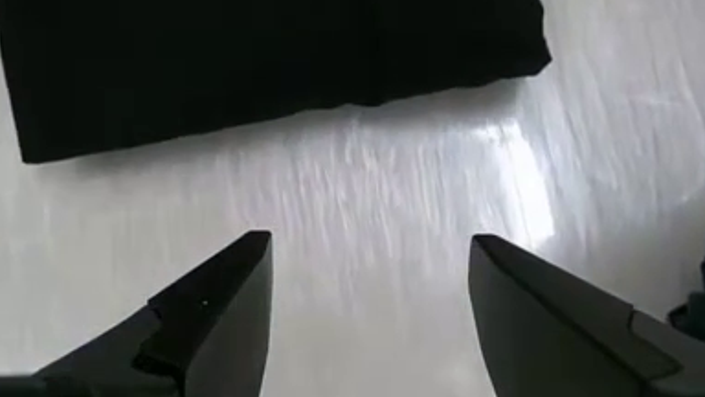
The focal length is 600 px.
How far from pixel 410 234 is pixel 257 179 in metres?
0.078

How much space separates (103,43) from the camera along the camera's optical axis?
0.284 m

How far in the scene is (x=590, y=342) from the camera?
7.0cm

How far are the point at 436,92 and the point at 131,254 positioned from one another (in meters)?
0.168

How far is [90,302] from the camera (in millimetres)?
288

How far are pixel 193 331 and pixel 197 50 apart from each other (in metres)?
0.237

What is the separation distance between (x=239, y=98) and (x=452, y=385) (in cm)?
16.3

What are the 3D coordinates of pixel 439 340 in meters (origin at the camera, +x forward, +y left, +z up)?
(0.275, -0.038, -0.063)

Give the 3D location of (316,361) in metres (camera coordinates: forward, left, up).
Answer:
(0.278, 0.017, -0.074)

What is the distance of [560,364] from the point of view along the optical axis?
7.7 centimetres

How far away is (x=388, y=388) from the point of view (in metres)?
0.274

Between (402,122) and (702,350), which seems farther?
(402,122)

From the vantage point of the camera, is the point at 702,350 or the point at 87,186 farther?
the point at 87,186

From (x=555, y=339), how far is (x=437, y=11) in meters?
0.216

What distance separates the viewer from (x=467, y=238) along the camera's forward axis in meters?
0.281

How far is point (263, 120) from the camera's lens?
287 millimetres

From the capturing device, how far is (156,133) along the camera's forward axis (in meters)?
0.280

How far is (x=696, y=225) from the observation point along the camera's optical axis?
0.902ft

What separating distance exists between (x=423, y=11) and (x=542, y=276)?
0.672 feet

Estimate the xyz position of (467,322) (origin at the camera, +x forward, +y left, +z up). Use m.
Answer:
(0.276, -0.051, -0.055)

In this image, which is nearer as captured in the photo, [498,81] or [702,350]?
[702,350]
